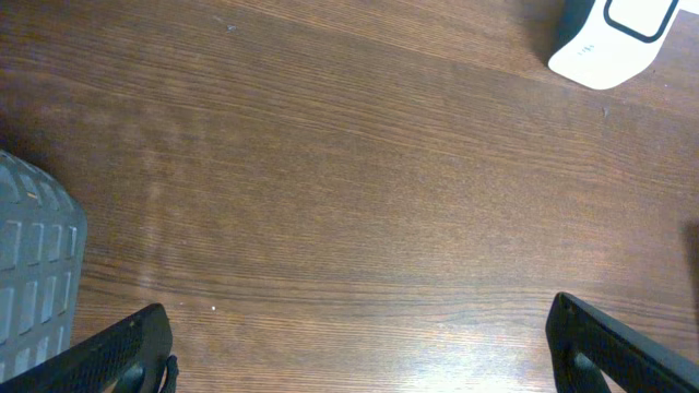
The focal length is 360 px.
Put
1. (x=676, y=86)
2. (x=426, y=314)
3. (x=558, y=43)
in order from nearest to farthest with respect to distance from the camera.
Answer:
(x=426, y=314), (x=558, y=43), (x=676, y=86)

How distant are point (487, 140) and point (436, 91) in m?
0.08

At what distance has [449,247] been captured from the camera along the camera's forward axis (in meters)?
0.36

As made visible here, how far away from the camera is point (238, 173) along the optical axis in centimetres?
32.2

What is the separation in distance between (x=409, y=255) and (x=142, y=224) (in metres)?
0.24

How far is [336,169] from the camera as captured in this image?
343mm

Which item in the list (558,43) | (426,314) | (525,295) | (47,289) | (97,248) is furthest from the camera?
(558,43)

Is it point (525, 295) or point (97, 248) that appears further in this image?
point (525, 295)

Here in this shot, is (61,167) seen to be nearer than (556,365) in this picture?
No

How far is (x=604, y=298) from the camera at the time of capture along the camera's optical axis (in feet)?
1.30

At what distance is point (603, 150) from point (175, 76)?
0.47 metres

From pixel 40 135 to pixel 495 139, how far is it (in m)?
0.43

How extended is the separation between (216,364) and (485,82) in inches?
15.31

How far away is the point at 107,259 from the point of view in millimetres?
291

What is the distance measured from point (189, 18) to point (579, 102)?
43.6 cm

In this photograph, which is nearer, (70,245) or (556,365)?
(556,365)

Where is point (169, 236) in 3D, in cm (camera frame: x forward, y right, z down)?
(30.3, -15.6, 3.4)

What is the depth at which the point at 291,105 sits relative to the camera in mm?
340

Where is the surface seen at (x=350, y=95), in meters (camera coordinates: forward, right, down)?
(0.355, -0.001, -0.102)

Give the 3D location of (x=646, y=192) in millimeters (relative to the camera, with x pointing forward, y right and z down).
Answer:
(427, 359, -6)

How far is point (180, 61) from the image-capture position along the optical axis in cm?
32.1

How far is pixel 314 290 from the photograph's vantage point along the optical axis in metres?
0.33

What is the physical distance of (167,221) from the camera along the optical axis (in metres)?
0.30
